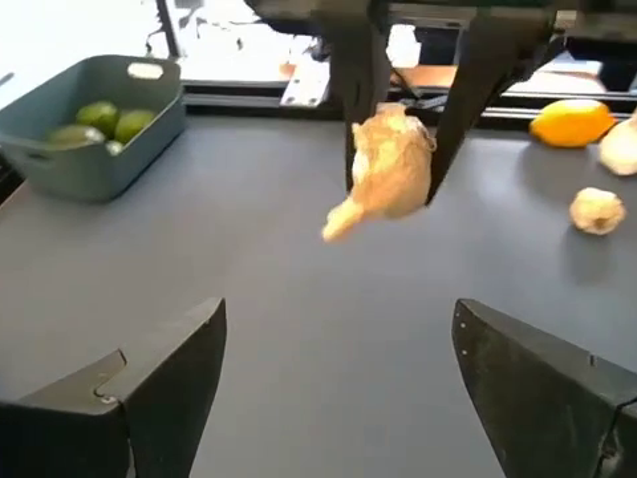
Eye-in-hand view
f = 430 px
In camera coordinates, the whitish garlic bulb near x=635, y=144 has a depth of 42.7 centimetres.
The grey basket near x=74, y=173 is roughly 21.0 centimetres across.
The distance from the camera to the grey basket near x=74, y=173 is 42.0 centimetres.
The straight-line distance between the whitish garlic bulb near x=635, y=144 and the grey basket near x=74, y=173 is 55.8 centimetres.
